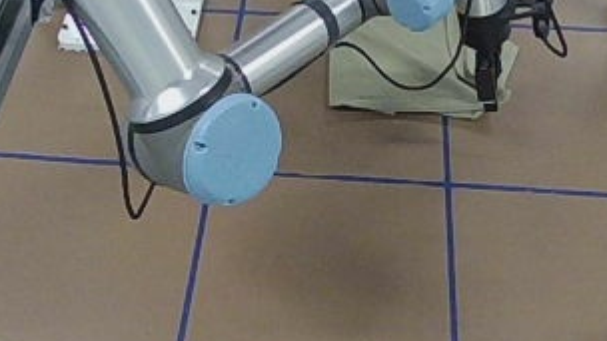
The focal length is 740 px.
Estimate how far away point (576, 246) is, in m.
1.171
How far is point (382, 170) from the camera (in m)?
1.250
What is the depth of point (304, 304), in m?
1.105
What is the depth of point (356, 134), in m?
1.299
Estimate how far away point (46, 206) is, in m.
1.203
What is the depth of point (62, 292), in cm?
111.9
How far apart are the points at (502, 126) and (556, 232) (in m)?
0.229
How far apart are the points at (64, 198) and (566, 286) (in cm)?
81.2
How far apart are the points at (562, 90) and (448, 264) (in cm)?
44.2
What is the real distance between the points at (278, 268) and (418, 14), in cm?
43.8
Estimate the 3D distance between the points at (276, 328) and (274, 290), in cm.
6.3
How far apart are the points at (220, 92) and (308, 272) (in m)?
0.473
